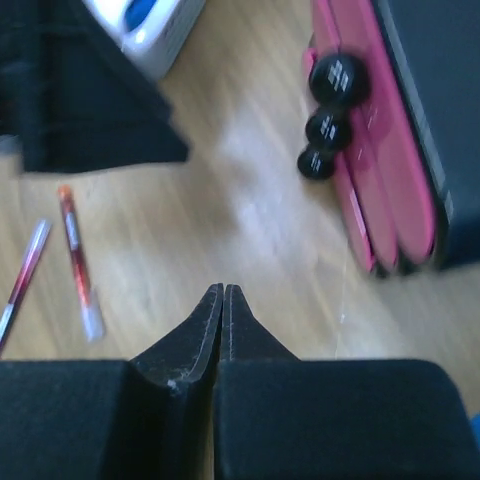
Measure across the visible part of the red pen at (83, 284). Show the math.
True size ≈ 14.5 cm
Edge pixels: (62, 186), (96, 339)
Size in the image = √((96 − 62)² + (339 − 186)²) = 157 px
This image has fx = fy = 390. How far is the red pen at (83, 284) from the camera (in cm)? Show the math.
Distance = focal length × true size / size in the image = 390 × 14.5 / 157 = 36.0 cm
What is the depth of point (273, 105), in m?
0.352
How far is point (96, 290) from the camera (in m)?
0.353
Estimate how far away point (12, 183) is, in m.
0.379
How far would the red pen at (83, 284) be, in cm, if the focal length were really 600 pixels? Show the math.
Distance = focal length × true size / size in the image = 600 × 14.5 / 157 = 55.4 cm
